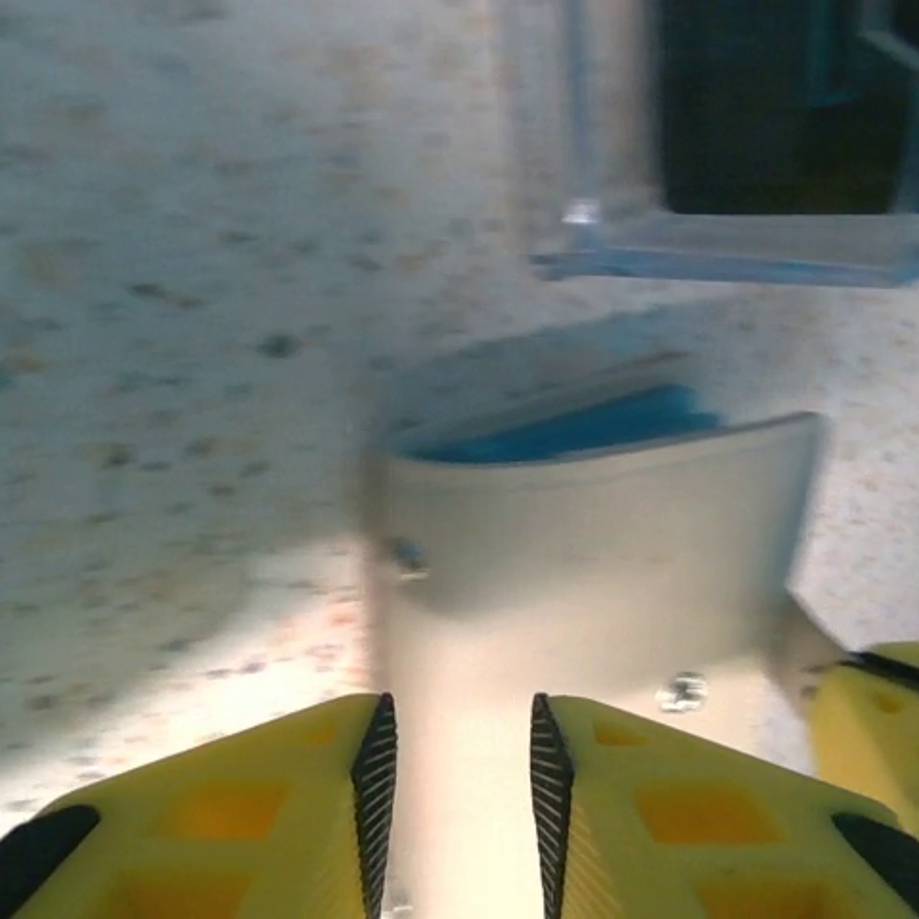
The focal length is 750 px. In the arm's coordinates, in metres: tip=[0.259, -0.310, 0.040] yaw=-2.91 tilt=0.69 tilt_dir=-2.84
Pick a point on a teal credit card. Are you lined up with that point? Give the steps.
Teal credit card: pixel (577, 425)
Spot straight below the gripper: (342, 620)
Error right in the picture ≈ 0.045 m
Error up in the picture ≈ 0.021 m
Picture right, in the arm's axes = (cos(yaw), sin(yaw)) = (cos(-2.91), sin(-2.91)) = (-0.973, -0.230)
Picture up, in the arm's axes = (-sin(yaw), cos(yaw)) = (0.230, -0.973)
Move = error right × picture right + error up × picture up = 0.045 × (-0.973, -0.230) + 0.021 × (0.230, -0.973) = (-0.039, -0.031) m
New position = tip + move = (0.259, -0.310) + (-0.039, -0.031) = (0.220, -0.341) m
Distance to move = √((-0.039)² + (-0.031)²) = 0.050 m
Lined up (within 0.02 m)? 0.050 ≥ 0.02, so no
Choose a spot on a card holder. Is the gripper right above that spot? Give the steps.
Card holder: pixel (607, 556)
Spot straight below the gripper: (342, 620)
Error right in the picture ≈ 0.035 m
Error up in the picture ≈ 0.008 m
Picture right, in the arm's axes = (cos(yaw), sin(yaw)) = (cos(-2.91), sin(-2.91)) = (-0.973, -0.230)
Picture up, in the arm's axes = (-sin(yaw), cos(yaw)) = (0.230, -0.973)
Move = error right × picture right + error up × picture up = 0.035 × (-0.973, -0.230) + 0.008 × (0.230, -0.973) = (-0.032, -0.016) m
New position = tip + move = (0.259, -0.310) + (-0.032, -0.016) = (0.227, -0.326) m
Distance to move = √((-0.032)² + (-0.016)²) = 0.036 m
Lined up (within 0.02 m)? 0.036 ≥ 0.02, so no
